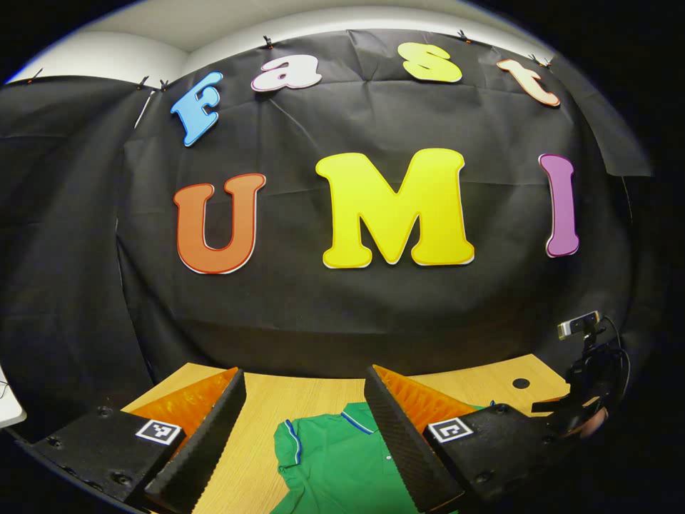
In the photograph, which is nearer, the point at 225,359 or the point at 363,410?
the point at 363,410

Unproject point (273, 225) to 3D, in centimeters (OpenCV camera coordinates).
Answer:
(-14.8, -7.7, 47.5)

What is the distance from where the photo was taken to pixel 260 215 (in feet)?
1.555

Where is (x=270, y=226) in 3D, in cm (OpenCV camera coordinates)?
(-15.5, -7.6, 47.6)

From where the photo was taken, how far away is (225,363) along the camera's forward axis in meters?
0.516

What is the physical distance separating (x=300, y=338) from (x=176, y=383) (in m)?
0.379

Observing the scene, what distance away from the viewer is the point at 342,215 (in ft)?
1.497

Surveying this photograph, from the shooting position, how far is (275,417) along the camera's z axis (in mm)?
321

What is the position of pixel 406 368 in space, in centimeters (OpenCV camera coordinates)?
(16.2, 30.2, 48.0)

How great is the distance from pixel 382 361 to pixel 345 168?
0.495 meters

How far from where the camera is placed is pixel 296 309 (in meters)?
0.488

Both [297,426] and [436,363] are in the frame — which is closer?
[297,426]

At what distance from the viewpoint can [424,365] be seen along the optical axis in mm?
477

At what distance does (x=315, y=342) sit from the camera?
491mm

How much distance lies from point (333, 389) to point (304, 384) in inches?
2.76

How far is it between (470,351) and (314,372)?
1.309ft

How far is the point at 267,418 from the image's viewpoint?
316 mm

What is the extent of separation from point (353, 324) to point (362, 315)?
0.031 meters

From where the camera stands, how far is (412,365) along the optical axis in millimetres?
478

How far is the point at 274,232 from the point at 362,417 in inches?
18.32
